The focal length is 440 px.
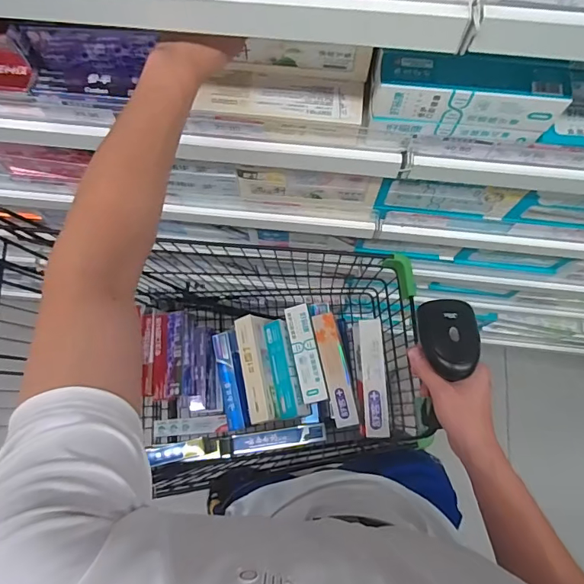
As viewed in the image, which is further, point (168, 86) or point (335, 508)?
point (335, 508)

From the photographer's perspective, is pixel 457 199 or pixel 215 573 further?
pixel 457 199

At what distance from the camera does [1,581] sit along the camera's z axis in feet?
0.61

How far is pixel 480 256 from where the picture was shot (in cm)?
93.9

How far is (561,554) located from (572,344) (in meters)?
1.09

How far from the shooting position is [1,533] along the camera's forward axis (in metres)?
0.20

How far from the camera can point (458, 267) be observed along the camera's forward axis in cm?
100.5

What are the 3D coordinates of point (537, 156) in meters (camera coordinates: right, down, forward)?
(0.313, -0.173, 0.568)

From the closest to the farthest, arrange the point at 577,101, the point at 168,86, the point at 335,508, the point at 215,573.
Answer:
the point at 215,573
the point at 168,86
the point at 335,508
the point at 577,101

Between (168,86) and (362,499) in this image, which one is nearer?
(168,86)

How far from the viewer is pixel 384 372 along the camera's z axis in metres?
0.89

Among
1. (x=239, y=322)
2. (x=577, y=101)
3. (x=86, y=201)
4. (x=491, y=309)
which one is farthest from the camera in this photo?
(x=491, y=309)

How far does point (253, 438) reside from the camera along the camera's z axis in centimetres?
100.3

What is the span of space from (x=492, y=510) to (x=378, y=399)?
42.1 cm

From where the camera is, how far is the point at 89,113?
0.58m

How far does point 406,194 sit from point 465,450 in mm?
406

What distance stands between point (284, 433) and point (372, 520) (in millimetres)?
528

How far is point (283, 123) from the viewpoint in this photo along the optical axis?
1.860ft

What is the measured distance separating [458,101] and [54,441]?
0.51m

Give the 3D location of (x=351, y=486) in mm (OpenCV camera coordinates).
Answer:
(74, 245, 560)

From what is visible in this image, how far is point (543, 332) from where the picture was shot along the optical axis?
1290 mm

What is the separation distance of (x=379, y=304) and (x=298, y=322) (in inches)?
7.54

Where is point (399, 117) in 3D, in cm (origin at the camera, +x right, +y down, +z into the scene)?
(13.0, -21.2, 53.9)
